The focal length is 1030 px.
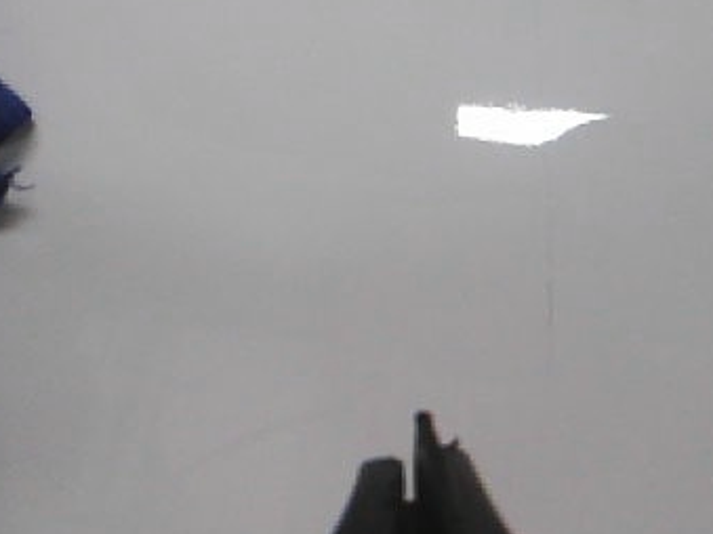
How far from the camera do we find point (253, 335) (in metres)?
0.308

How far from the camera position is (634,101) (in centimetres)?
29.6

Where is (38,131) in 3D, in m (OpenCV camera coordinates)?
(-0.098, -0.042, 0.327)

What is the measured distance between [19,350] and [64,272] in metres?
0.027

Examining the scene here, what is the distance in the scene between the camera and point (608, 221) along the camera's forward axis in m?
0.294

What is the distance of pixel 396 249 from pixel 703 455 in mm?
103

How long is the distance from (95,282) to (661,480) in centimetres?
17.5

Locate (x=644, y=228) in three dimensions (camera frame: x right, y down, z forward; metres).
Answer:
(0.082, -0.011, 0.292)

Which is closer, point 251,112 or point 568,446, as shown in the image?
point 568,446

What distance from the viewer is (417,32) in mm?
308

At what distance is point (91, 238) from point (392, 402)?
4.13 inches

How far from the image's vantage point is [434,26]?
0.308 meters

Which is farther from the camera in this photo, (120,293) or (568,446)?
(120,293)

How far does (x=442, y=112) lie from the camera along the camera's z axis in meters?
0.305

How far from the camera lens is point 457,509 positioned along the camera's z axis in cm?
9.7

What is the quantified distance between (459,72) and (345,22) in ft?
0.125

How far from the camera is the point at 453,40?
1.005ft

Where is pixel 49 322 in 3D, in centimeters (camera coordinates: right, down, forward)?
(-9.3, 1.7, 32.0)

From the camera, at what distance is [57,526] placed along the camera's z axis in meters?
0.314

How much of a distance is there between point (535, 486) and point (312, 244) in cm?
9.5
